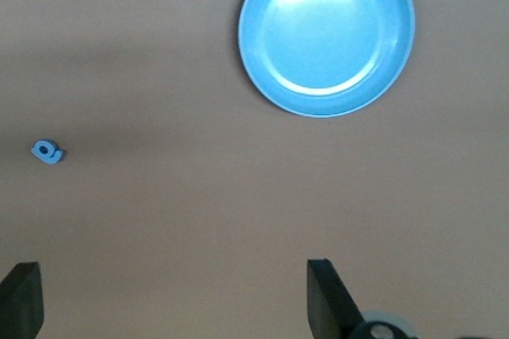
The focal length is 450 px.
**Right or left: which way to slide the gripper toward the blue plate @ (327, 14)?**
right

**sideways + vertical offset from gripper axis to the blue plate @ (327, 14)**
right 155 millimeters / up 120 millimeters

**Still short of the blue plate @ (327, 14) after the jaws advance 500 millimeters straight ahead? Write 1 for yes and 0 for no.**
0

